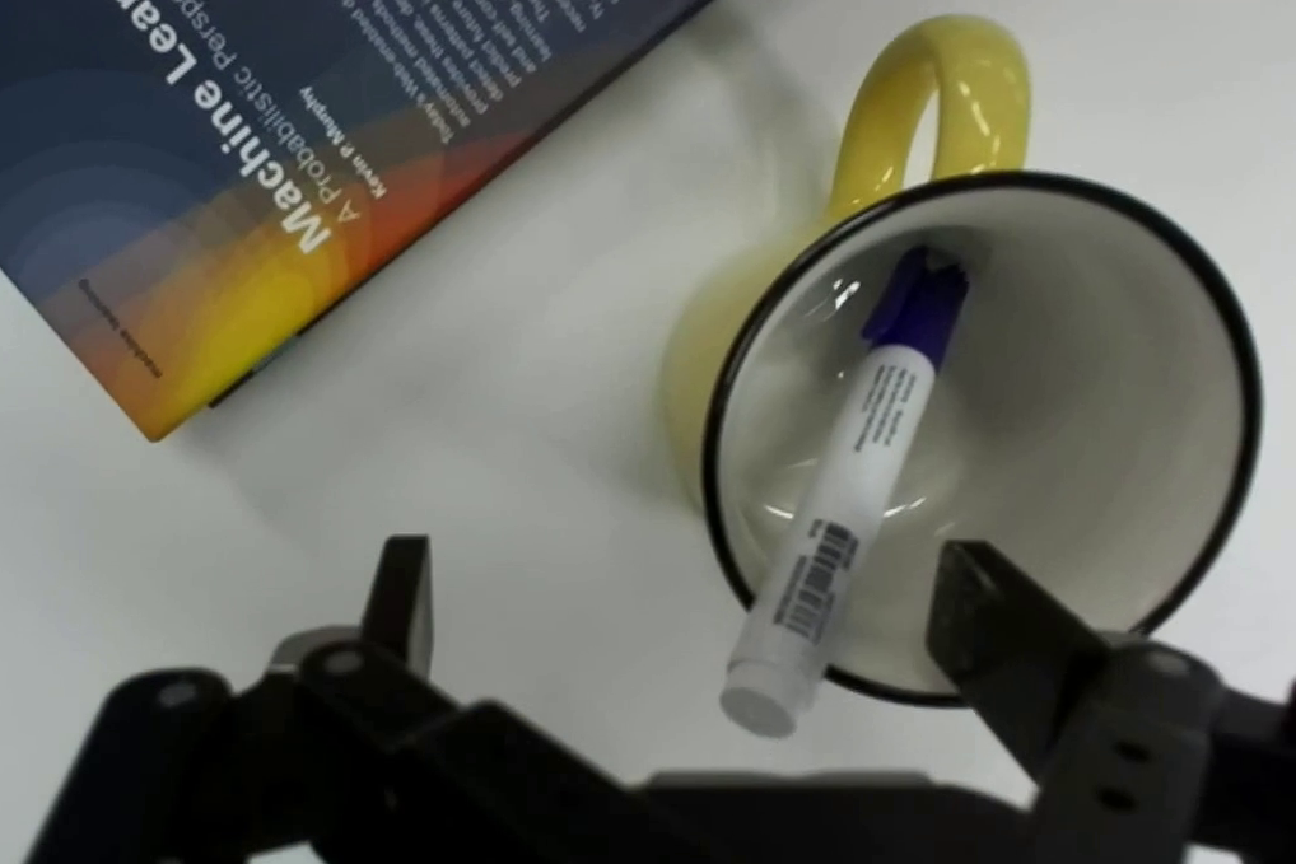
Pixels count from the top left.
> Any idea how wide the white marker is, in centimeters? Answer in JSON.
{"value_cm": 1.4}
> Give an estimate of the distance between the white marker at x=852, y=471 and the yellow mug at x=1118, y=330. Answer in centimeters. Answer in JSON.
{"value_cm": 5.7}
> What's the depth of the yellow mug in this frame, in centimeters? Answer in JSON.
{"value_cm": 17.7}
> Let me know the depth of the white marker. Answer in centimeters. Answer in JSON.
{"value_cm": 17.5}
